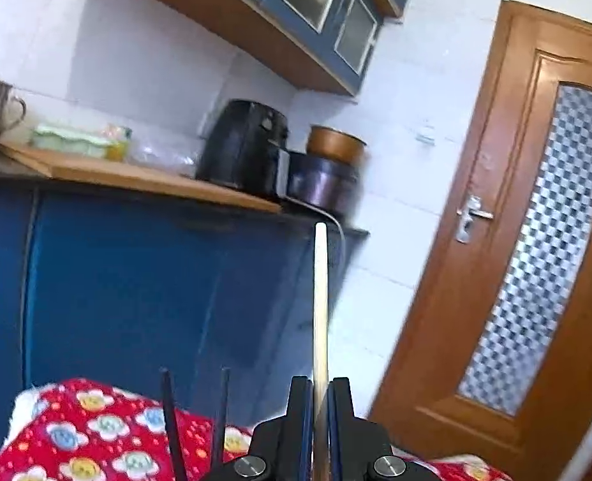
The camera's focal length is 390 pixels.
> I want to know how far pixel (220, 344) is from the camera.
A: 1.5 feet B: 0.7 feet C: 0.3 feet D: 3.3 feet
D
> Is pixel (362, 50) farther from the camera than pixel (281, 339)?
A: No B: Yes
B
> What's the range from the camera to pixel (393, 110)?
A: 1.3 feet B: 5.1 feet C: 2.6 feet D: 0.7 feet
B
> Depth ordering question: pixel (516, 339) in front of pixel (129, 387) relative to the camera?
A: Yes B: No
B
> what is distance of pixel (305, 104) to the camera
A: 5.7 feet B: 3.3 feet
A
> what's the real distance pixel (362, 50) to pixel (516, 339)
A: 4.3 feet B: 6.8 feet C: 10.9 feet D: 2.7 feet
A
> how far is it pixel (129, 387) to pixel (220, 344)
A: 2.7 feet B: 1.0 feet C: 1.6 feet
B
> How far off is pixel (393, 110) from pixel (305, 104)?
A: 6.5 feet B: 1.4 feet C: 0.6 feet D: 3.0 feet
B
